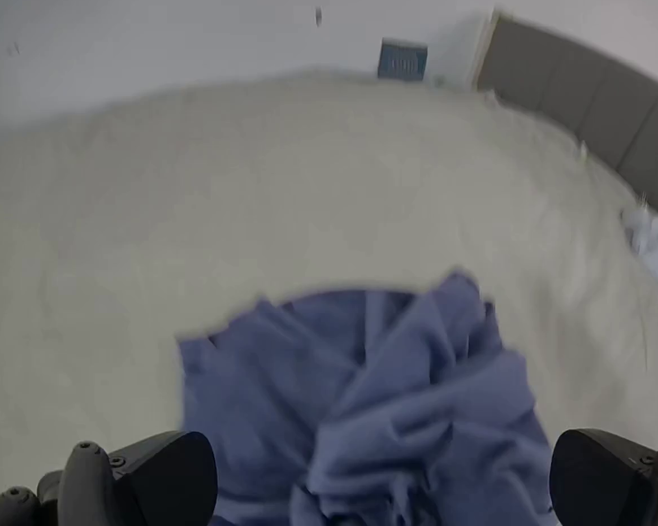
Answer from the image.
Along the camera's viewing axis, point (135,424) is 242 mm out.
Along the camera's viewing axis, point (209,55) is 798 mm out.
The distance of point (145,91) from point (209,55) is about 220 mm.
